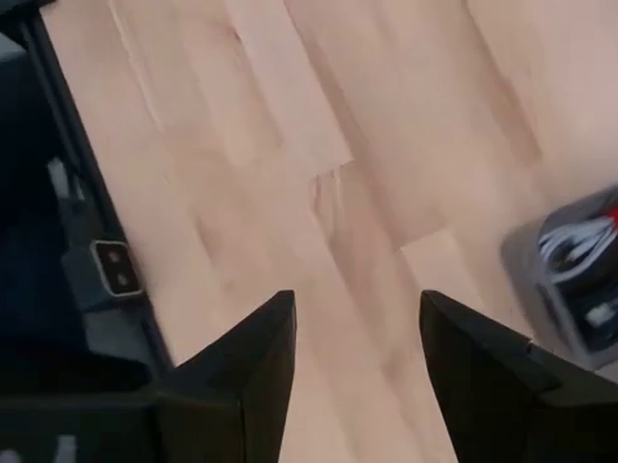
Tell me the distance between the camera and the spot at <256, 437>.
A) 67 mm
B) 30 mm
A
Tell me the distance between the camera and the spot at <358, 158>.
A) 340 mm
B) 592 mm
A
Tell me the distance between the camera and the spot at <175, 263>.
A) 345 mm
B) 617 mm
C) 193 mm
A
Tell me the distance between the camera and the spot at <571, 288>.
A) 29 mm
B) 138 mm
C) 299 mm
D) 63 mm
C
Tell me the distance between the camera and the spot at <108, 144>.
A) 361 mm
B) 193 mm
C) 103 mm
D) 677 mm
A
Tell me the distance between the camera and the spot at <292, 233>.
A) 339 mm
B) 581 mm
A
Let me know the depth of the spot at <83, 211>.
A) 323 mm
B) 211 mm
A
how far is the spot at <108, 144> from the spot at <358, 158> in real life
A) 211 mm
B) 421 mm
A
